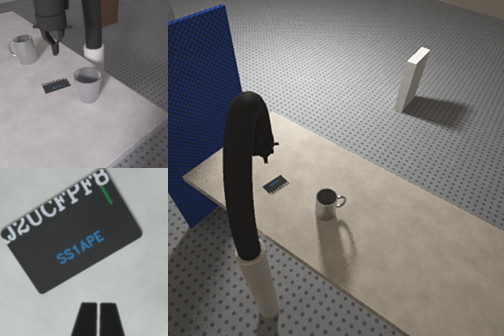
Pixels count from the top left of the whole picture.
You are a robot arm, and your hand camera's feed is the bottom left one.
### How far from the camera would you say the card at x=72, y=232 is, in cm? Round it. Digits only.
23

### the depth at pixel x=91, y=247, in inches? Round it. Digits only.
9

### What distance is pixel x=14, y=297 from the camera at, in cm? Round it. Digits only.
24

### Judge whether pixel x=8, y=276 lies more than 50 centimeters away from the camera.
no

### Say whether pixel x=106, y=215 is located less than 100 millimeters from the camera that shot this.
no

